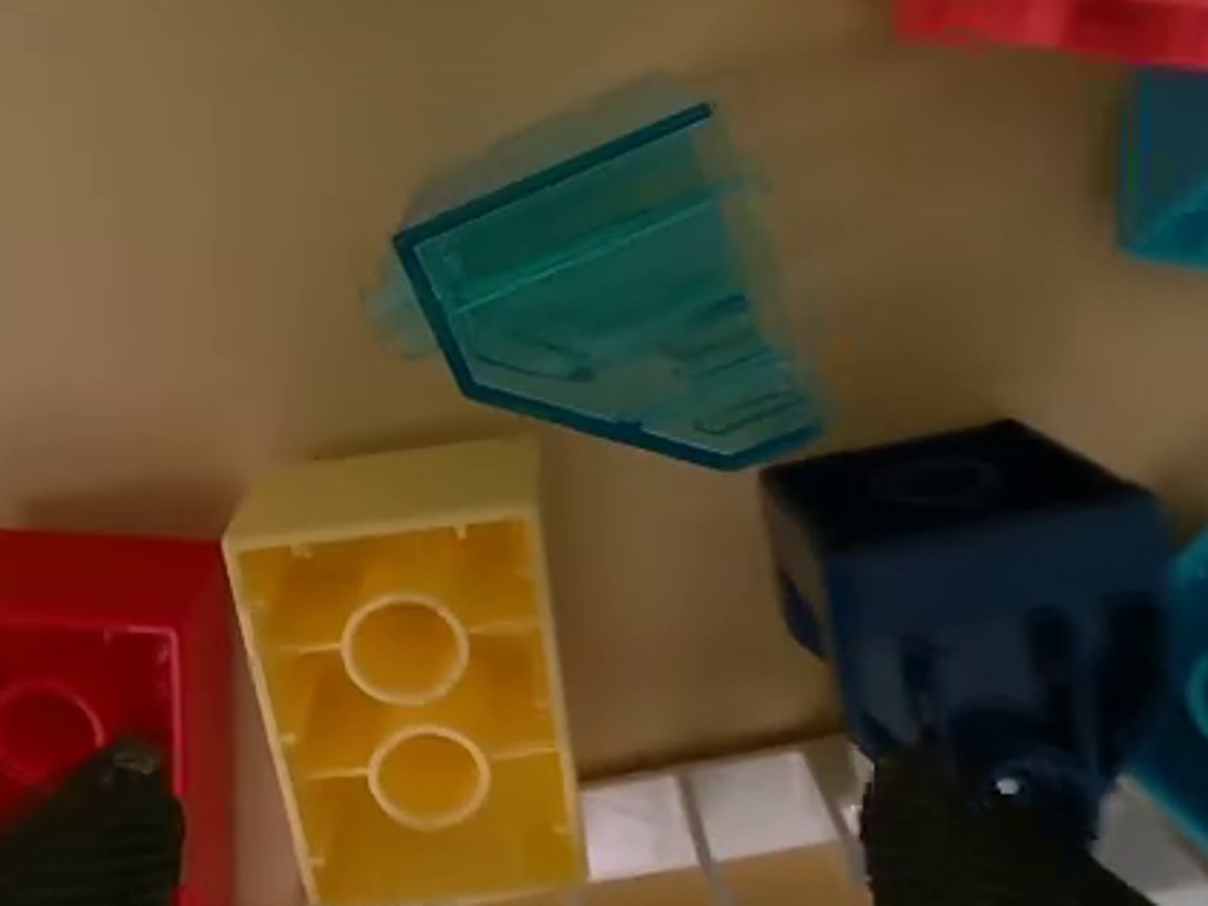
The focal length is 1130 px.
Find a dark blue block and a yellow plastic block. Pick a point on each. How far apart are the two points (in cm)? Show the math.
Dark blue block: at (973, 573), depth ~ 10.9 cm
Yellow plastic block: at (389, 573), depth ~ 12.1 cm
Gap across the image ~ 5.8 cm
Depth gap = 12.1 - 10.9 = 1.2 cm
Total distance = sqrt(gap across the image**2 + depth gap**2) = sqrt(5.8**2 + 1.2**2) = 5.9 cm
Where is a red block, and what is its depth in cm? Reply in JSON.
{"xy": [33, 645], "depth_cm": 12.3}
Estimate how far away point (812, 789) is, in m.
0.146
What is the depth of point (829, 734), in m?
0.149
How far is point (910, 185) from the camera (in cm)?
12.7
